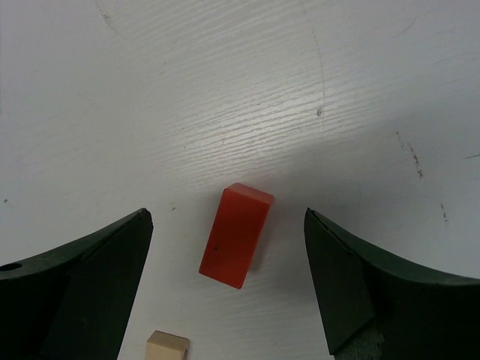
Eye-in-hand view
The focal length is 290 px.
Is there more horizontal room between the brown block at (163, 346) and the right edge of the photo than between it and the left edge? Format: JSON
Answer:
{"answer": "yes"}
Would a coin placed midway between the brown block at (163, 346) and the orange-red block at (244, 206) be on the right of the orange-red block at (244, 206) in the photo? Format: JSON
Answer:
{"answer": "no"}
